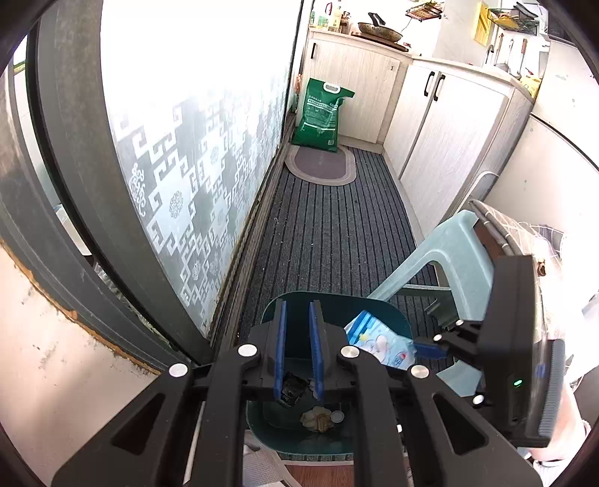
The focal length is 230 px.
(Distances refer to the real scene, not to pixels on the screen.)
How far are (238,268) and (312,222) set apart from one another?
383mm

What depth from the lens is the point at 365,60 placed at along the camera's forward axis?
36.31 inches

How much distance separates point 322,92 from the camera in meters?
1.081

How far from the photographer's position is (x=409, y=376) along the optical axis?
0.064 meters

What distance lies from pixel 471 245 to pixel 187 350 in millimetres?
410

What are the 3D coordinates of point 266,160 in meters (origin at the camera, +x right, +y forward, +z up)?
(-0.101, 0.718, 0.289)

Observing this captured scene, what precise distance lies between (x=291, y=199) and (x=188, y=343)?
2.376 ft

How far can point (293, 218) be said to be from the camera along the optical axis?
2.749 ft

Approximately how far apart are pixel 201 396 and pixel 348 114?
58.09 inches

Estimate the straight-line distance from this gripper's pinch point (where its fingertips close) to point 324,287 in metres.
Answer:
0.548

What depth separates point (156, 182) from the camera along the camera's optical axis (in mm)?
166

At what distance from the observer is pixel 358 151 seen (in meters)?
1.339

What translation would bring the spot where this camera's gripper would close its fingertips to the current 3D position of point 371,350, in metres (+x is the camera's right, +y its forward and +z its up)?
(0.065, 0.048, -0.054)

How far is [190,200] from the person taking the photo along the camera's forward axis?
244mm

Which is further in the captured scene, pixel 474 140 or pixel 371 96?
pixel 371 96

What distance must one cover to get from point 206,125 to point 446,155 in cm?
77.5

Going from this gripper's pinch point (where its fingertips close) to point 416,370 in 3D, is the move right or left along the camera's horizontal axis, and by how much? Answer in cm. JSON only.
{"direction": "right", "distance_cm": 4.4}

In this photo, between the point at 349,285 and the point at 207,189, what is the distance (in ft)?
1.715

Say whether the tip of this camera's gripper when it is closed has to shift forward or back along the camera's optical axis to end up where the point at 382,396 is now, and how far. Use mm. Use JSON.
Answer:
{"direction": "back", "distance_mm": 74}

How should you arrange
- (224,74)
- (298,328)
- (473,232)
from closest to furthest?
1. (224,74)
2. (473,232)
3. (298,328)

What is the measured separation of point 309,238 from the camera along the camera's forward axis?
2.578ft

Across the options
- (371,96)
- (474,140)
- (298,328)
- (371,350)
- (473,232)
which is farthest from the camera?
(371,96)

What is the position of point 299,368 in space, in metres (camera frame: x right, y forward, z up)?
(0.004, 0.492, -0.285)

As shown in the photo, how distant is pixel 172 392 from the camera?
52 mm

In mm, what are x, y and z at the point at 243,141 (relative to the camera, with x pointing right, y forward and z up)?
(-105, 406, 209)

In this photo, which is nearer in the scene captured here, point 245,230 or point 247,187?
point 247,187

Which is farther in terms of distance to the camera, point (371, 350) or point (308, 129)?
point (308, 129)
